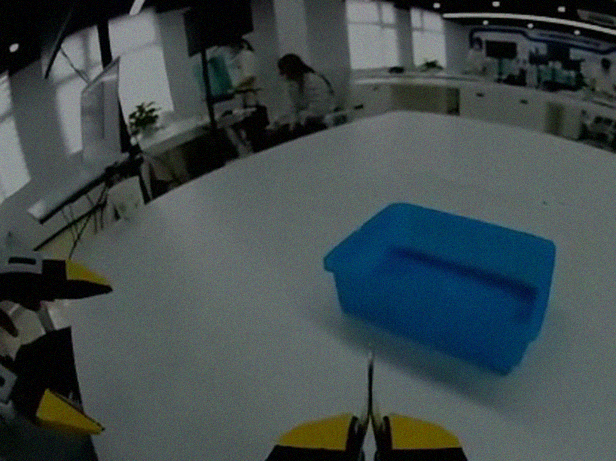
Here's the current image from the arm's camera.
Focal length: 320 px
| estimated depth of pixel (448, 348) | 196 millimeters |
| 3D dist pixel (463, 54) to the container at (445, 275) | 6901 millimeters |
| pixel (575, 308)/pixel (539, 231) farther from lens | pixel (539, 231) |
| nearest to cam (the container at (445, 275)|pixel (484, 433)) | pixel (484, 433) |
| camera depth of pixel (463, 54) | 5228 millimeters |
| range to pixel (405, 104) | 3104 millimeters |
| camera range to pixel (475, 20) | 4731 millimeters |
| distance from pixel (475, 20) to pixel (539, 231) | 6917 millimeters |
